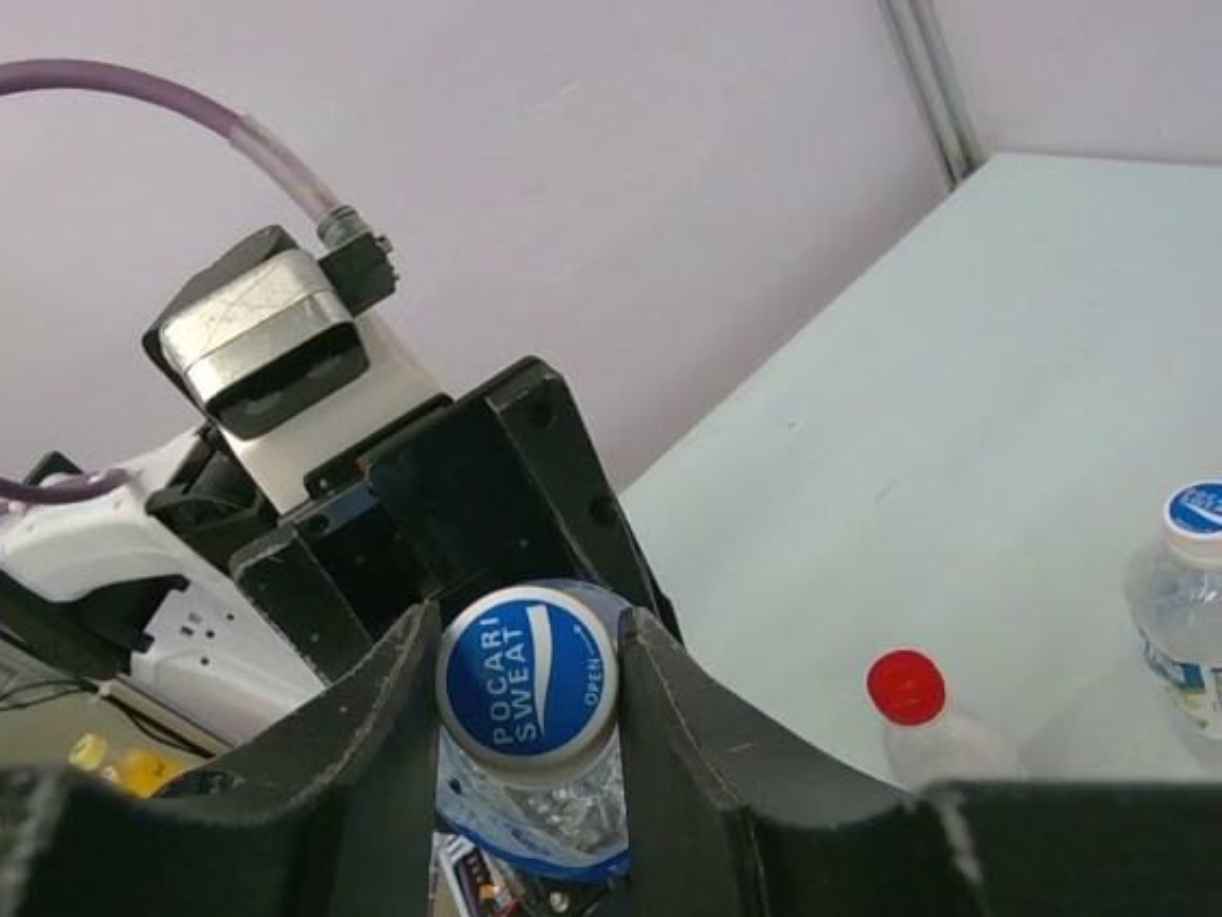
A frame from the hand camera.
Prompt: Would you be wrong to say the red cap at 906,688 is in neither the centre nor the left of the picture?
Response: no

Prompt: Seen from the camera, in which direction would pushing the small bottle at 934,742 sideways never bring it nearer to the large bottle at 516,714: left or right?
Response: right

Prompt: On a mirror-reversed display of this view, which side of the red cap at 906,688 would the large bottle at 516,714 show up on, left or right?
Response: right

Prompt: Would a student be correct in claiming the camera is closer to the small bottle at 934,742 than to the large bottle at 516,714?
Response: no

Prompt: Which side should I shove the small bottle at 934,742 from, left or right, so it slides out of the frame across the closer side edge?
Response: left

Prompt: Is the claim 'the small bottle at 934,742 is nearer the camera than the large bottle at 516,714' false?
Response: yes

